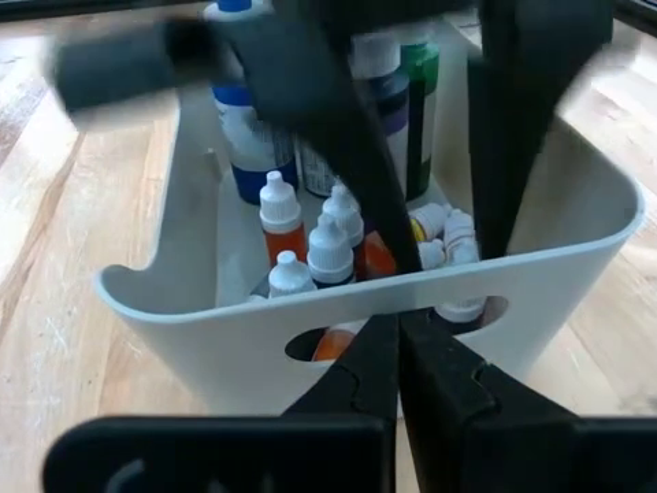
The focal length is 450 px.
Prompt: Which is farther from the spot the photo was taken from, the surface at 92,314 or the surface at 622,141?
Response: The surface at 622,141

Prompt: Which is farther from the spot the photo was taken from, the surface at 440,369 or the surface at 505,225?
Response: The surface at 505,225

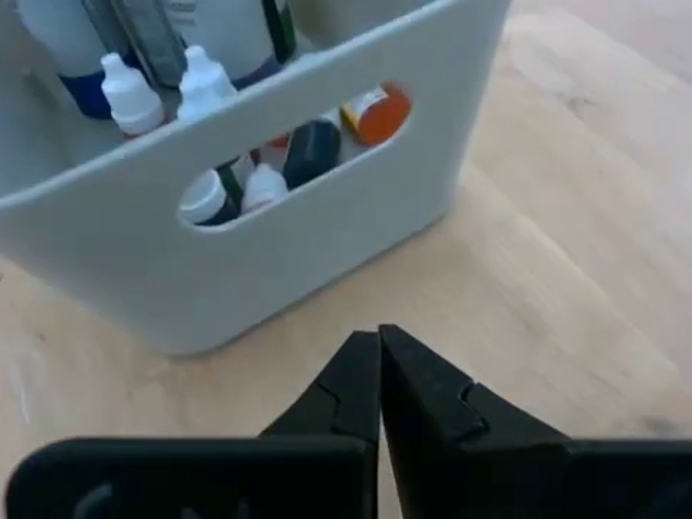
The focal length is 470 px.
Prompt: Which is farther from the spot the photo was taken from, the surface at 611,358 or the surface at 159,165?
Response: The surface at 611,358

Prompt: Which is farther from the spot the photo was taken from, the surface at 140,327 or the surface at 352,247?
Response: The surface at 352,247

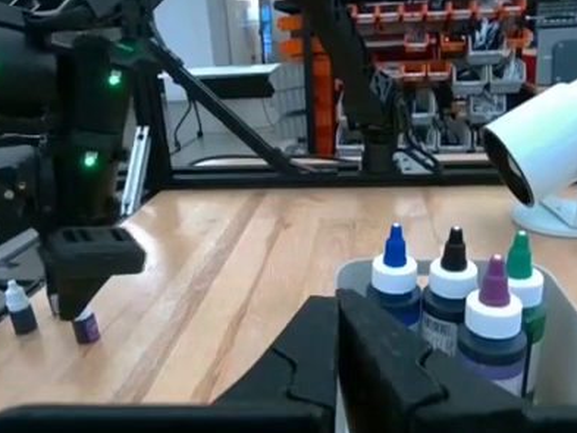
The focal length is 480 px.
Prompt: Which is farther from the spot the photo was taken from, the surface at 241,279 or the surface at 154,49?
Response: The surface at 154,49

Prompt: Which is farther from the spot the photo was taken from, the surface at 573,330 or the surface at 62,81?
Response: The surface at 62,81

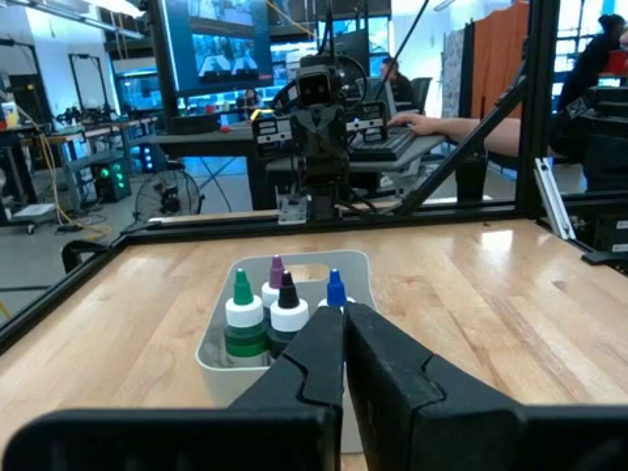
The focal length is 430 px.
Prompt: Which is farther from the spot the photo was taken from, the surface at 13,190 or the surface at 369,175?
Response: The surface at 13,190

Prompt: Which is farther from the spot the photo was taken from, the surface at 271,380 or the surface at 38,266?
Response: The surface at 38,266

